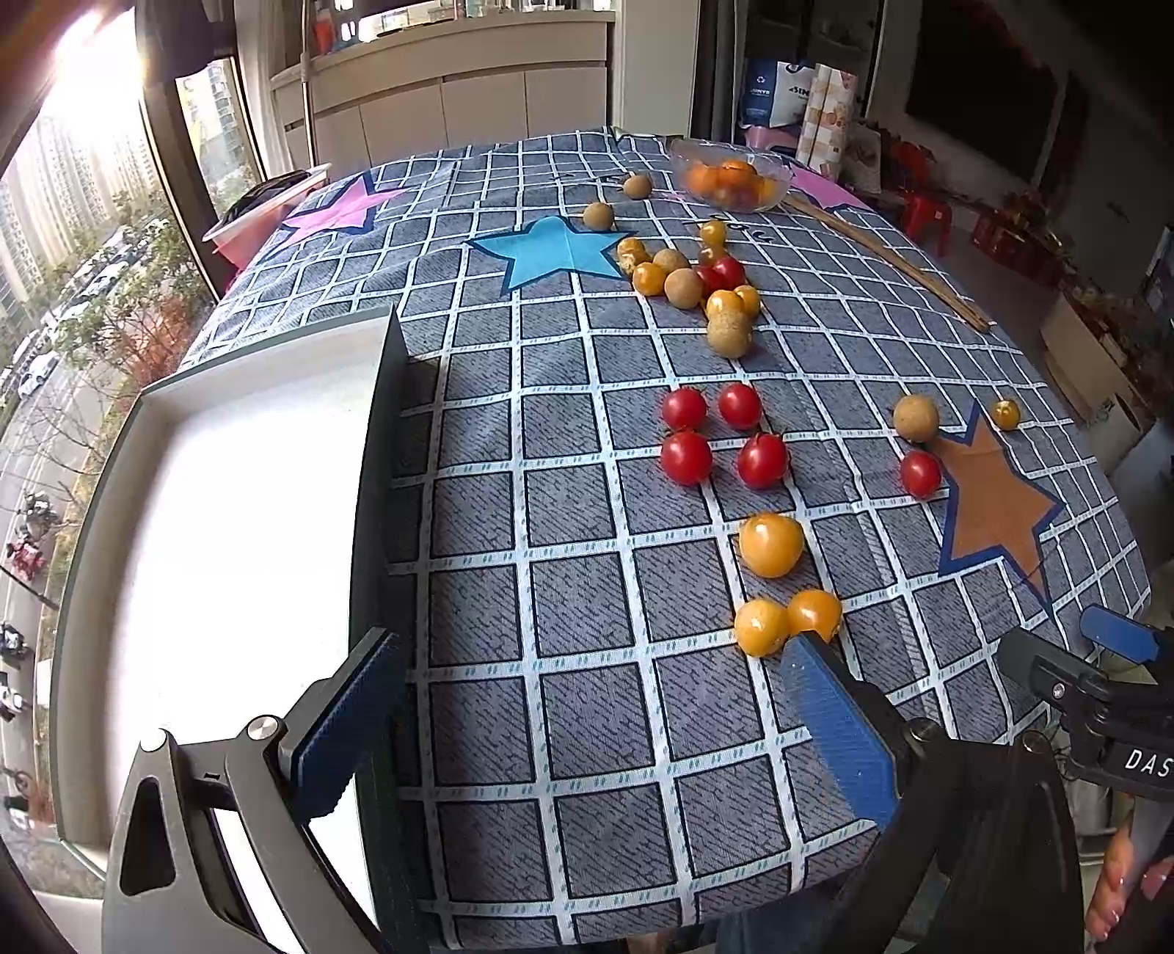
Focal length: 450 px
The red cherry tomato at (687, 459) is the target. Which way does the tan round fruit at (915, 415) have to move in the image to reach it, right or left? Left
From what you can see, is the red cherry tomato at (687, 459) too wide to fit between fingers opened to 1 cm? Yes
